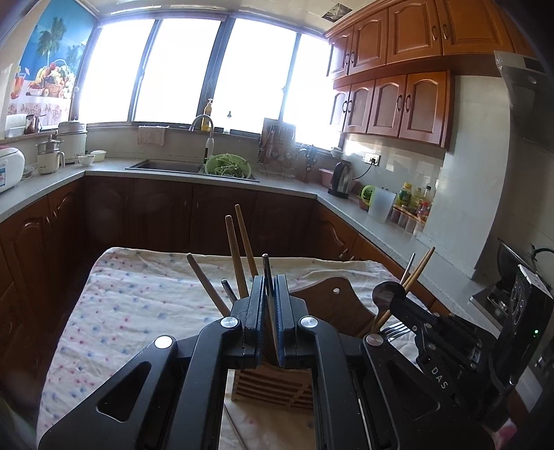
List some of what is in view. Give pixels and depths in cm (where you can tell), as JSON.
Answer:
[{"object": "thin dark metal utensil", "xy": [266, 267]}, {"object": "spoon", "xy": [386, 294], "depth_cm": 17.5}, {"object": "sink", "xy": [166, 166]}, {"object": "kettle", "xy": [341, 180], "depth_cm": 131.3}]

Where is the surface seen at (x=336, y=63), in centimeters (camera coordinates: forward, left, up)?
(128.4, -56.9, 132.7)

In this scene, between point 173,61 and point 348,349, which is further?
point 173,61

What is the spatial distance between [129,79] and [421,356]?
2244 millimetres

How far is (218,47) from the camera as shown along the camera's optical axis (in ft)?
4.367

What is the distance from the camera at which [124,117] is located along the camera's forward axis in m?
1.390

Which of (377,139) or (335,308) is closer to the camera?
(335,308)

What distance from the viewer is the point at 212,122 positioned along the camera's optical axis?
1.361 metres

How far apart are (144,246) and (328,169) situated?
1521 millimetres

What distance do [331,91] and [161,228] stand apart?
1762 millimetres

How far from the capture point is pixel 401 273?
1.985 feet

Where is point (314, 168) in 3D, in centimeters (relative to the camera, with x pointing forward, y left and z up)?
(163.8, -38.4, 47.2)

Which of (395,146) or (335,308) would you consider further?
(395,146)

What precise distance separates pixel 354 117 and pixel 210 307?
5.058 ft

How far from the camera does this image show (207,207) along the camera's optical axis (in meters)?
1.152

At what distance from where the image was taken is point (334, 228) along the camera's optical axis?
41.28 inches

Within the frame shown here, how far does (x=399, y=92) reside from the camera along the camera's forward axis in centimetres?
85.8

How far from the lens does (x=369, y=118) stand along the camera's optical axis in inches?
44.91
